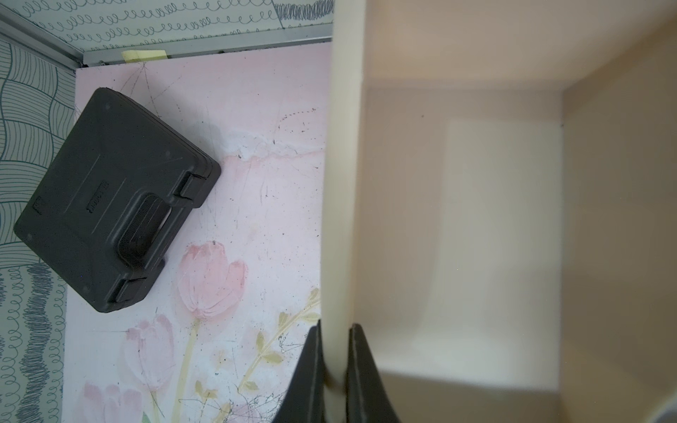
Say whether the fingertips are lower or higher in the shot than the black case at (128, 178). In the shot, the fingertips appear lower than the black case at (128, 178).
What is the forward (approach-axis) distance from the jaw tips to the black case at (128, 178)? Something like 22.7 centimetres.
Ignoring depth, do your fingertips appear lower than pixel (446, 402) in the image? No.
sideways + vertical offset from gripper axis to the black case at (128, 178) Go 26.6 centimetres to the left and 2.1 centimetres down.
